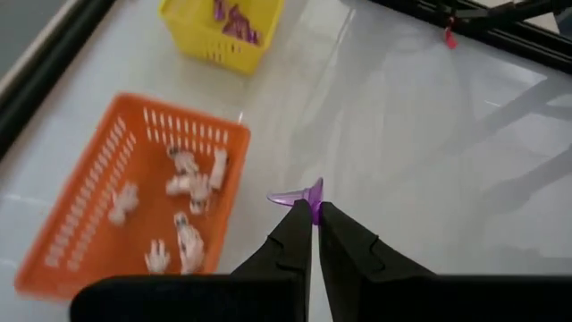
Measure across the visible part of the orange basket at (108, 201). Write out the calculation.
Actual span ≈ 11.3 cm
Opposite edges: (63, 190), (224, 234)
Apparent span = √((224 - 63)² + (234 - 190)²) = 167 px
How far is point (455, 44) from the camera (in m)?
0.453
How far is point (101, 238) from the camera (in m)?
0.233
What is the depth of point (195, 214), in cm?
25.8
